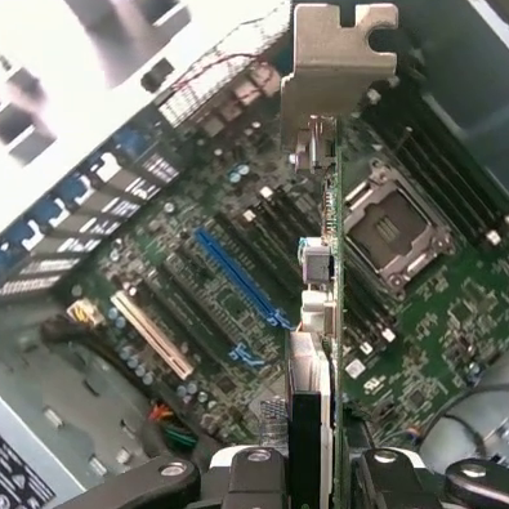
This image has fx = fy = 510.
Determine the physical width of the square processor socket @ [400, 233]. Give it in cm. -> 8.5 cm.
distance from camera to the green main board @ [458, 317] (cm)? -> 41.8 cm.
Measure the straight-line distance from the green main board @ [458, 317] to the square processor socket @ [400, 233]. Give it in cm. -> 8.5 cm.
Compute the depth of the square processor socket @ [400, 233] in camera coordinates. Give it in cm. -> 41.3 cm.
